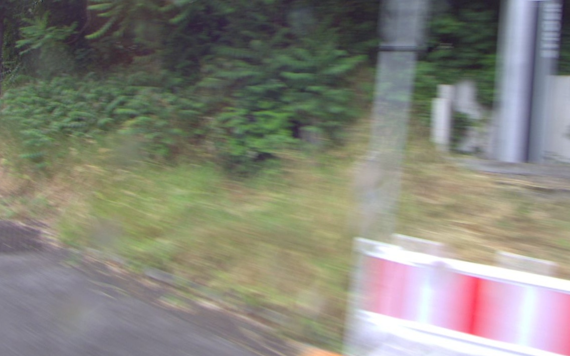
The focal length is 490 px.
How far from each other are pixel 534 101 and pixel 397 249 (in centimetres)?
335

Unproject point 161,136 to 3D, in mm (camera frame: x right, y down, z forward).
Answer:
(-1893, -608, 7544)

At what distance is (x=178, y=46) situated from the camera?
10.5 m

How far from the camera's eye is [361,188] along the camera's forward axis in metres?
5.30

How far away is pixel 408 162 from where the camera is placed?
6.34 metres

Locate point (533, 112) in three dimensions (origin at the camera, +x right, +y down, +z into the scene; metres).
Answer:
(3.25, -0.83, 6.50)

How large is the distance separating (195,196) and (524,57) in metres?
4.68

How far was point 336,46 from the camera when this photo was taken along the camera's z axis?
27.2ft

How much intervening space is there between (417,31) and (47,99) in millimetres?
8851

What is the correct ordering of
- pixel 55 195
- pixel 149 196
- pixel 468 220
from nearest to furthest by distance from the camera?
pixel 468 220, pixel 149 196, pixel 55 195

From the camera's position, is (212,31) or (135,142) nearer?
(135,142)

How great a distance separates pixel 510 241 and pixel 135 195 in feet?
13.5

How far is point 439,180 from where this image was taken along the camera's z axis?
6.29 m

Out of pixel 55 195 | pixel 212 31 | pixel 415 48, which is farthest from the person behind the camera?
pixel 212 31

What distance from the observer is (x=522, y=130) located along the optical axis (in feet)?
21.5

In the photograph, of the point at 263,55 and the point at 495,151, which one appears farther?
the point at 263,55

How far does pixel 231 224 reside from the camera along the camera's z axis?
4510 millimetres

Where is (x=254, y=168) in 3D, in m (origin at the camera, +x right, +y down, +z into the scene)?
(-0.46, -0.14, 7.46)

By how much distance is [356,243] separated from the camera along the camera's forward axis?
4532mm

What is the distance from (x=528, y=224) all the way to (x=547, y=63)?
234cm

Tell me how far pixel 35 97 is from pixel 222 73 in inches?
148

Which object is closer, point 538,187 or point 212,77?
point 538,187

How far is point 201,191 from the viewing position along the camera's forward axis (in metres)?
6.25
